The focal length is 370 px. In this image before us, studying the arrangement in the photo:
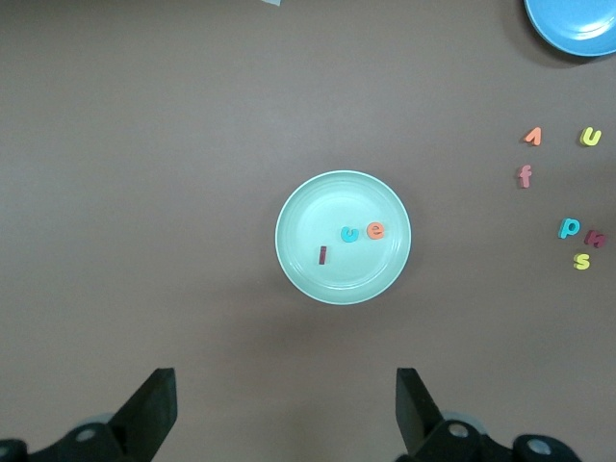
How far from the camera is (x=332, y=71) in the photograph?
53.6 centimetres

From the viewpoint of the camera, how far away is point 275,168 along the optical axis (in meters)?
0.55

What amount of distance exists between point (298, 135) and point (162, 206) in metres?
0.23

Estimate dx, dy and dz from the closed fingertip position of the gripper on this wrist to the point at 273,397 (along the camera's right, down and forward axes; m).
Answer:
(-0.050, 0.201, 0.436)

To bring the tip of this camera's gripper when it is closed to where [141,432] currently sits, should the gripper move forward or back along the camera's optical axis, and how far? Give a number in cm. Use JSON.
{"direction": "back", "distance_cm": 4.5}

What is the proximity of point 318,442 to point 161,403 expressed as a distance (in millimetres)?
556

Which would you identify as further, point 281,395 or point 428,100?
point 281,395

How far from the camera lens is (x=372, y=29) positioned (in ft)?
1.74

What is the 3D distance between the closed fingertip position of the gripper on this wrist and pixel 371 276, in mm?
412

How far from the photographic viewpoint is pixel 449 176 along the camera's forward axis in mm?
556

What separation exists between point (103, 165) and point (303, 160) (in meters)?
0.30

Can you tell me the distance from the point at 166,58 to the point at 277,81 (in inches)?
6.44

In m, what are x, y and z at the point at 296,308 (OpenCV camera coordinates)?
(-0.022, 0.114, 0.581)

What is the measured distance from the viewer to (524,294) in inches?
22.83

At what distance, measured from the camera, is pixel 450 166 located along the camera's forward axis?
55.4cm

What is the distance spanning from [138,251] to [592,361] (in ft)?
2.43

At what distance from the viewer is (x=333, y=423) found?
23.89 inches

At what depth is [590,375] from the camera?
0.60 meters

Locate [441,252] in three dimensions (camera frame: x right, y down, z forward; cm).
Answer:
(20.0, 2.7, 57.1)

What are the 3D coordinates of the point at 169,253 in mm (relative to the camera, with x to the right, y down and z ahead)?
(-216, 28, 569)

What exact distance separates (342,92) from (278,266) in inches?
10.74

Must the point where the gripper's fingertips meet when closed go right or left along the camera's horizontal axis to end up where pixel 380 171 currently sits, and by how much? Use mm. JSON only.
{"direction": "right", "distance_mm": 114}

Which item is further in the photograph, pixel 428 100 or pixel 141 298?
pixel 141 298

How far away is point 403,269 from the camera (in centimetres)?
57.4

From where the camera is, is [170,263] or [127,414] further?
[170,263]
